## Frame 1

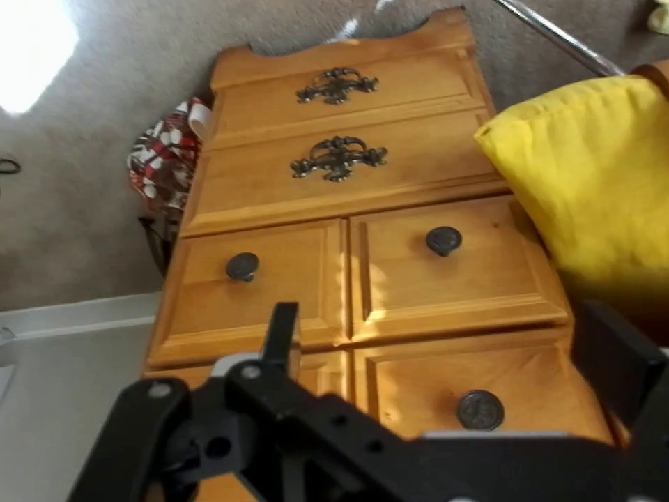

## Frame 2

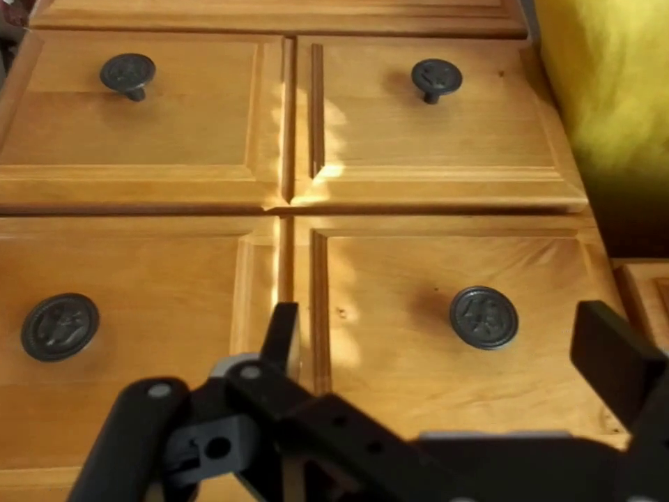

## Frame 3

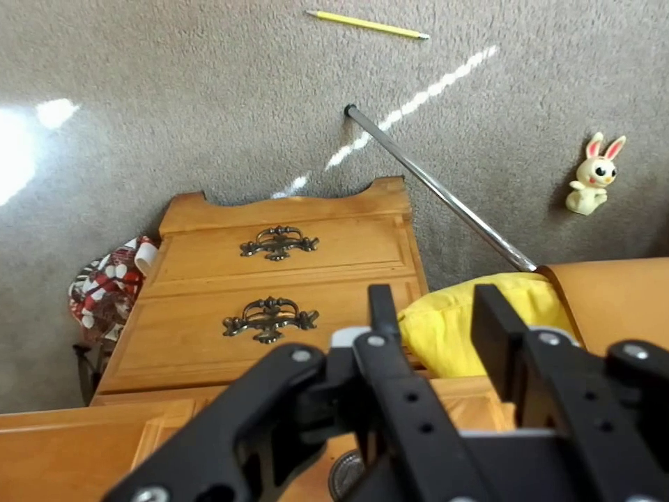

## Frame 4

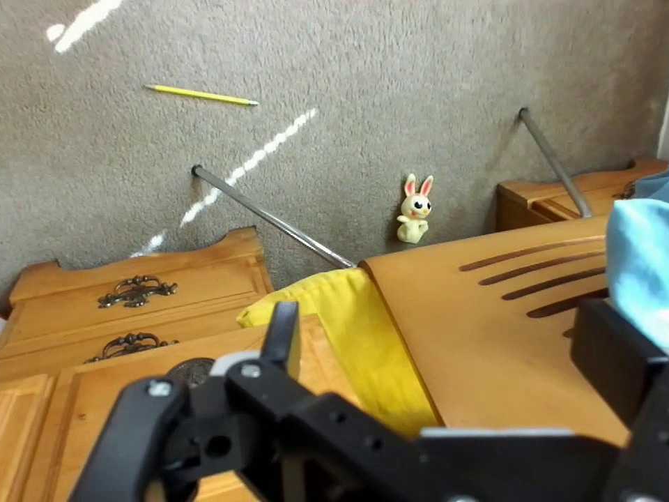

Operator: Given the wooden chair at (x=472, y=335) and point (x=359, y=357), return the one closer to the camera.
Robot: the wooden chair at (x=472, y=335)
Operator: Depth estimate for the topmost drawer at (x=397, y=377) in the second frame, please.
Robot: 23.1cm
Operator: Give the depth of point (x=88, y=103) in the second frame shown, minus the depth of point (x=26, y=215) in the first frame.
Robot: -72.7cm
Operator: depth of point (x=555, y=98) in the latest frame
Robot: 95.3cm
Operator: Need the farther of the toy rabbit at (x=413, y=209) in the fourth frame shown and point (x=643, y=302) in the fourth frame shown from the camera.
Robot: the toy rabbit at (x=413, y=209) in the fourth frame shown
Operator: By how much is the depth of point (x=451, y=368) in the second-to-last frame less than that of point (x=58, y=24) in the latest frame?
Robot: 28.0cm
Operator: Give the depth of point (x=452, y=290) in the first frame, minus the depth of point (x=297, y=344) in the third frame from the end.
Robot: 28.2cm
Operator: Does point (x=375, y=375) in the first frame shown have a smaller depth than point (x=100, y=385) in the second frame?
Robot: no
